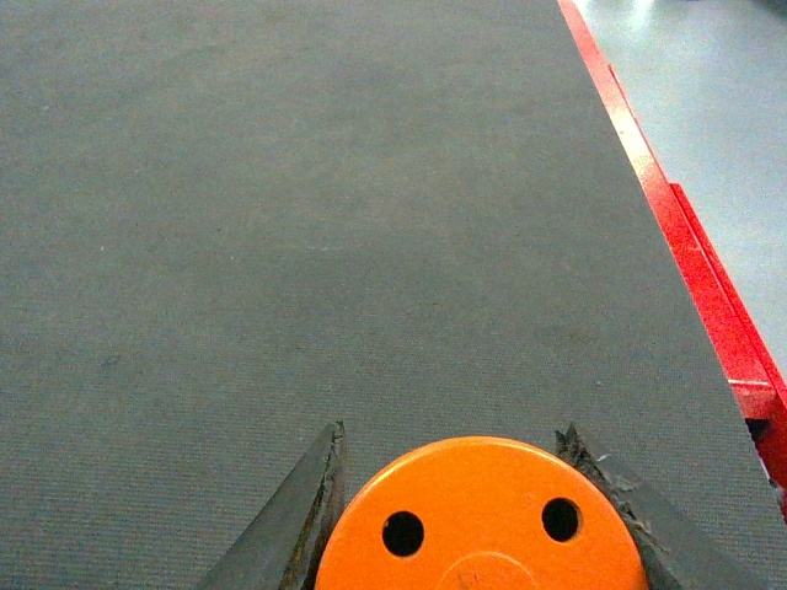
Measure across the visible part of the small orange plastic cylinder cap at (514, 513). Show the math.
Physical size ≈ 4.1 cm
Opposite edges: (343, 513), (616, 513)
Size in the image = 616 - 343 = 273 px
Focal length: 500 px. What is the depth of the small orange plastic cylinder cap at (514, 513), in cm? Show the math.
Depth = focal length × physical size / size in the image = 500 × 4.1 / 273 = 7.5 cm
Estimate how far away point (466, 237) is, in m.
0.399
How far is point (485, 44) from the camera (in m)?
0.688
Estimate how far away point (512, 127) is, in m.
0.528
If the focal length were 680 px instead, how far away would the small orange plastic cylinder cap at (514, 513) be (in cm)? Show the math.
Depth = focal length × physical size / size in the image = 680 × 4.1 / 273 = 10.2 cm
